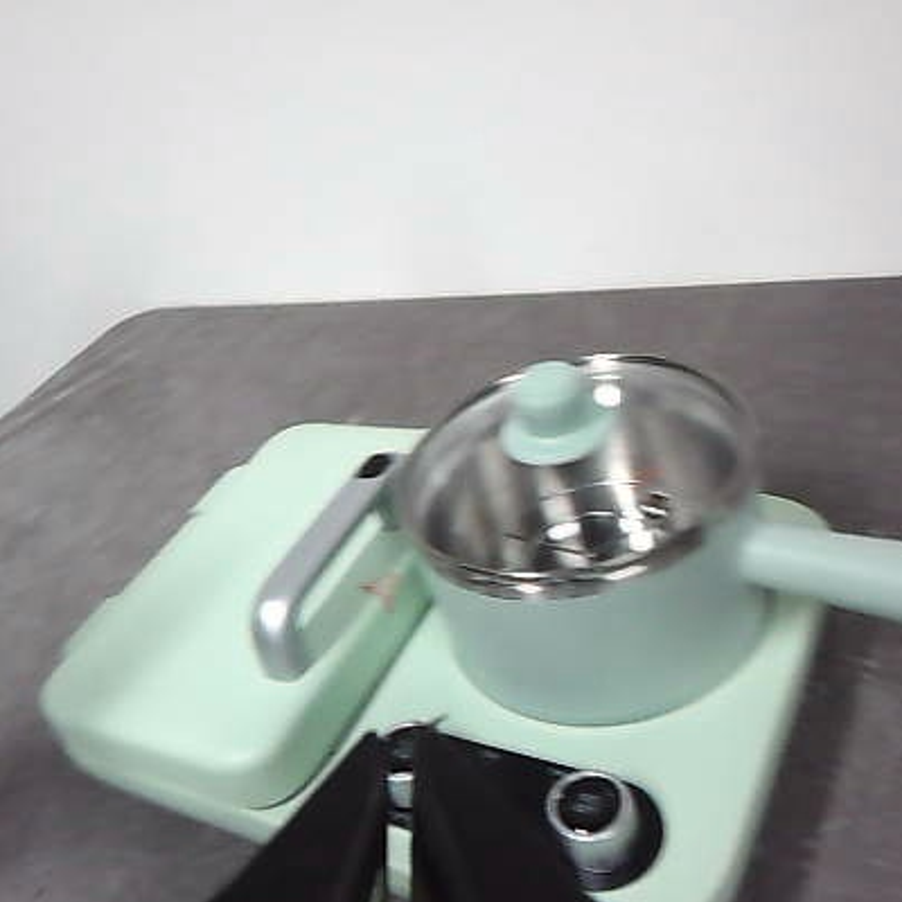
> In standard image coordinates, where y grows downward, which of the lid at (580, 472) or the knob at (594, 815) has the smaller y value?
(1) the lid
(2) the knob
1
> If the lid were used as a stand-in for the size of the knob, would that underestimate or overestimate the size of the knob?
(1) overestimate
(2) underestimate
1
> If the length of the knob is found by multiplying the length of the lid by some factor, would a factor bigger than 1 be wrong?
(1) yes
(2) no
1
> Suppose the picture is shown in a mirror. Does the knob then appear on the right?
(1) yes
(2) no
2
